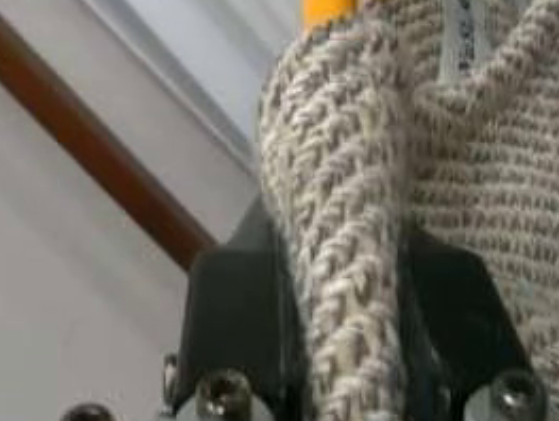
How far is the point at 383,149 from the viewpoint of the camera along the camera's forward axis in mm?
123

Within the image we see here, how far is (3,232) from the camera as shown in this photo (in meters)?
0.778

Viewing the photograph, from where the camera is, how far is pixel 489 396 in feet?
0.305

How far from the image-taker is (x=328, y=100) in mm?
126

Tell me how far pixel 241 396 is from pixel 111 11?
1.112m

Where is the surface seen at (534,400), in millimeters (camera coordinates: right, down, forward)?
(33, 19, 90)

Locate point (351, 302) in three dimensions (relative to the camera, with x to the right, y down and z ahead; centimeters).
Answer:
(1.1, 1.1, 10.8)

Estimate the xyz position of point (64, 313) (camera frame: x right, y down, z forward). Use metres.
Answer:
(-0.248, 0.089, 0.781)

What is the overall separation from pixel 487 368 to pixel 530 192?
2.75 inches

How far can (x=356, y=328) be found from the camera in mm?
106

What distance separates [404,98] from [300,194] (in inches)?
1.18

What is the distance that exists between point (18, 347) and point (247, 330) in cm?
67.1

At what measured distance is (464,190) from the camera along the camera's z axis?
158mm

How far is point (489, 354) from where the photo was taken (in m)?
0.100

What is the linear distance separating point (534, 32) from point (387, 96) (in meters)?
0.061

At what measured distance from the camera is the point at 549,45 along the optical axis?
17.3 centimetres

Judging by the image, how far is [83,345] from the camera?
2.558 feet

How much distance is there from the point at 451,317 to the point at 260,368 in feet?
0.100
